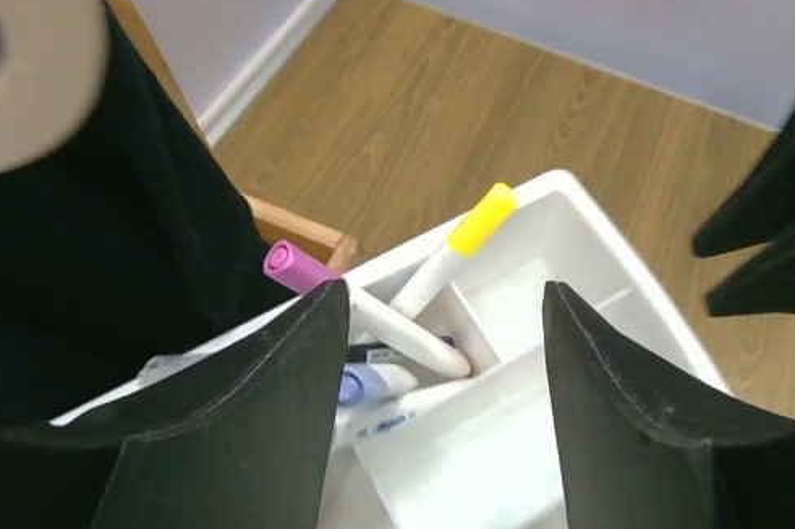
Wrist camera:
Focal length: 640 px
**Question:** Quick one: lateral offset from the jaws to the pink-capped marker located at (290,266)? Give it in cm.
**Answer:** 5.3 centimeters to the left

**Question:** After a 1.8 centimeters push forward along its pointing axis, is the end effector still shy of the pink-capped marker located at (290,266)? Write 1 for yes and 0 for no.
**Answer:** 1

